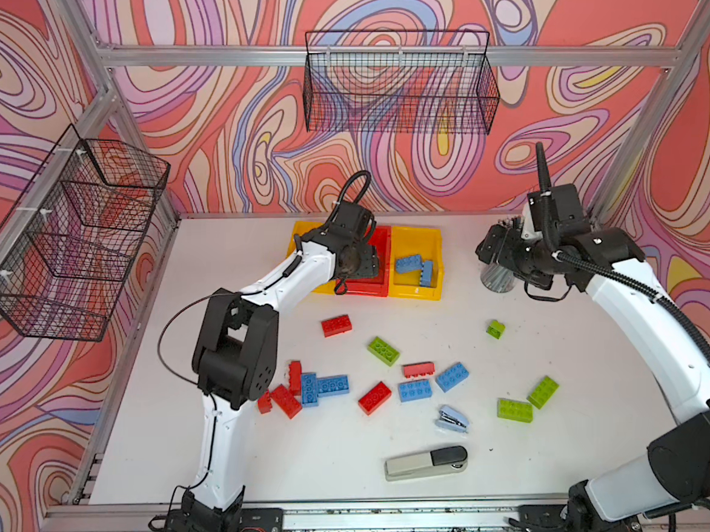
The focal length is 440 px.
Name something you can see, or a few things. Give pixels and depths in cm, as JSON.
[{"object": "green lego brick angled", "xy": [546, 388], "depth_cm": 90.1}, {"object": "green lego brick", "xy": [519, 411], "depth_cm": 86.7}, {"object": "grey black stapler", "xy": [452, 458], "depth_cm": 78.0}, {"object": "red flat lego brick", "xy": [414, 369], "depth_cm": 92.5}, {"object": "red lego brick", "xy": [369, 401], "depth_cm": 87.8}, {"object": "blue lego brick", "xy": [415, 389], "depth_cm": 90.2}]
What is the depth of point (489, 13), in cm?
90.4
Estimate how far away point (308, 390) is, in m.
0.91
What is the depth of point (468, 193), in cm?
123.1
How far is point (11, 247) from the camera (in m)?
0.66
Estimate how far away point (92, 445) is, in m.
0.89
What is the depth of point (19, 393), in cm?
72.4
